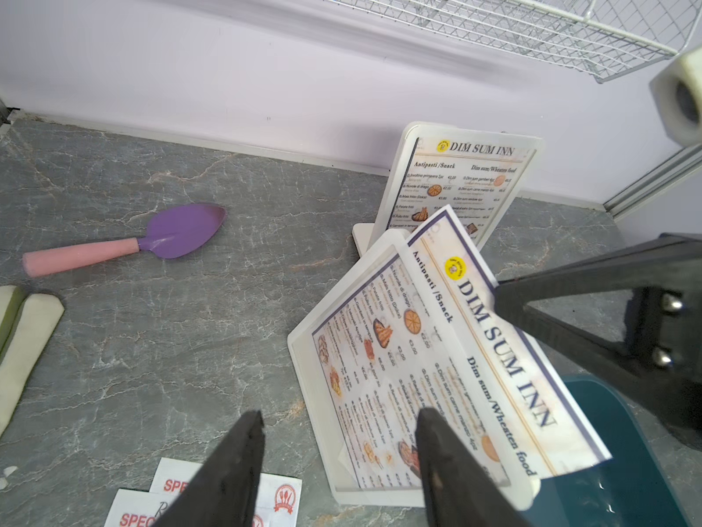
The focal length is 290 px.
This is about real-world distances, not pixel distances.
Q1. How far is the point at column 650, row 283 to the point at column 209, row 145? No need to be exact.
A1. ~21 inches

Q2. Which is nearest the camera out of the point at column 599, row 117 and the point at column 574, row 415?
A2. The point at column 574, row 415

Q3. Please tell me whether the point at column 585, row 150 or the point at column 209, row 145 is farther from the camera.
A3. The point at column 585, row 150

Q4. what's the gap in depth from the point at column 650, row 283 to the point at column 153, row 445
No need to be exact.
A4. ~6 inches

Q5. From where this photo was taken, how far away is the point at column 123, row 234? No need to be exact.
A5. ~14 inches

